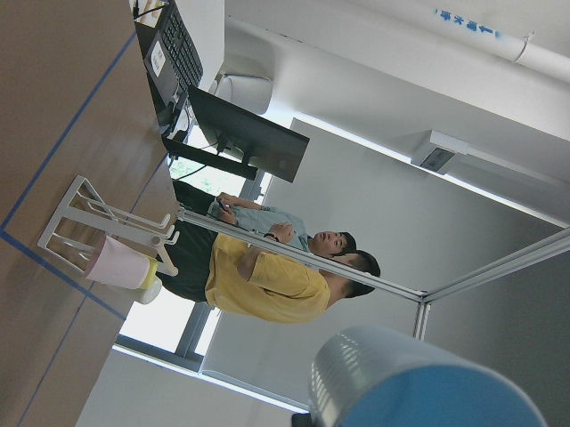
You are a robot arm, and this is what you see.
Checking the point at 414,156 against the point at 247,277, the farther from the camera turns out to be the point at 414,156.
The vector from the point at 453,83 to the point at 11,202 has a length of 2.28 metres.
The range from the camera to the point at 410,35 is 2.33 metres.
In camera coordinates, the point at 559,28 has a depth of 2.32 metres.
The distance from the camera to the point at 11,202 is 0.55 metres.
